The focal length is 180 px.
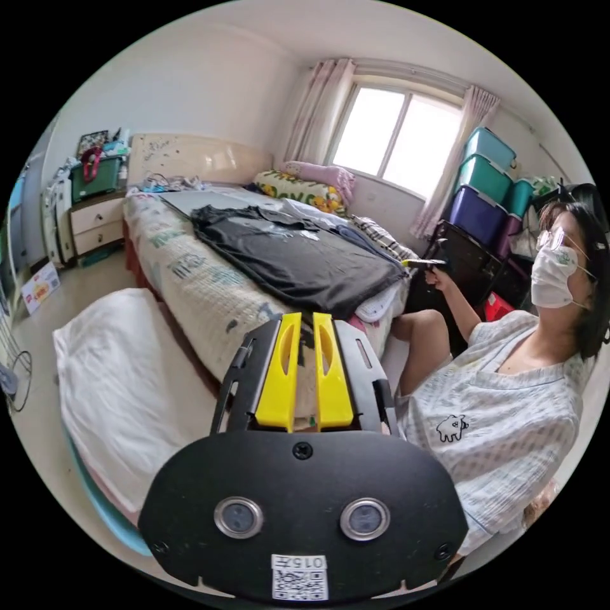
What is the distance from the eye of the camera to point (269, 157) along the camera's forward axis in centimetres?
236.3

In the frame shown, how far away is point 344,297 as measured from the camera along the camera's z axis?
1.061 ft

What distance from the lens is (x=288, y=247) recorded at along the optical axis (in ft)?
1.55

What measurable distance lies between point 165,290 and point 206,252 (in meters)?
0.13

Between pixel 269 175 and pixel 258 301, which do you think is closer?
pixel 258 301

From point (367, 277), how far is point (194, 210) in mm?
725

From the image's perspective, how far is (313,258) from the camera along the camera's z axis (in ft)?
1.49

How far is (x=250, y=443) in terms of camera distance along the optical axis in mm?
46

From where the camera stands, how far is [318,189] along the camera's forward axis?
64.81 inches

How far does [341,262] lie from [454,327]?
1.50 meters

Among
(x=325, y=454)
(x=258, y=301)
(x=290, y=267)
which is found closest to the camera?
(x=325, y=454)

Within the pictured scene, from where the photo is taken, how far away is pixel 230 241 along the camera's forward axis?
1.359 feet

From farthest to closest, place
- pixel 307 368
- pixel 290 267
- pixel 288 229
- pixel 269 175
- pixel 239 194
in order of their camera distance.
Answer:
pixel 269 175 > pixel 239 194 > pixel 288 229 > pixel 290 267 > pixel 307 368

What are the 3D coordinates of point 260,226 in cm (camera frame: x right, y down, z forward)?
(-16.9, -30.5, 58.8)

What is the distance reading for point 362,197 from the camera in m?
2.04

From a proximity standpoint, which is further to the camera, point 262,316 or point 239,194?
point 239,194

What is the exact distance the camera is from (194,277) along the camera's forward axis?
30.6 cm

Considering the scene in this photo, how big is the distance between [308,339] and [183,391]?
0.734 feet

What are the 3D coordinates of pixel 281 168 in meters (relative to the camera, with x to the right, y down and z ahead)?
(-0.344, -1.935, 1.942)

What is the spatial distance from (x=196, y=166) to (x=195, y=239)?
2.36m

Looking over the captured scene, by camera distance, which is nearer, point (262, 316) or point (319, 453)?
point (319, 453)

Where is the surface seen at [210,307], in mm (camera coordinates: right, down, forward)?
(-156, -6, 264)

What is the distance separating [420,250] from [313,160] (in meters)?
1.98
